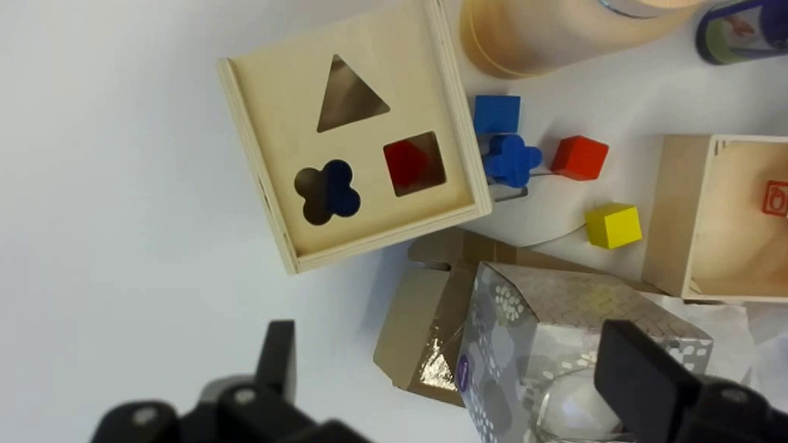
How wide does the hand have to open to take the small red-orange block at pixel x=582, y=157 (cm)? Round it. Just the number.
4
hey which is further back, the tissue box at pixel x=533, y=367 or the small red-orange block at pixel x=582, y=157
small red-orange block
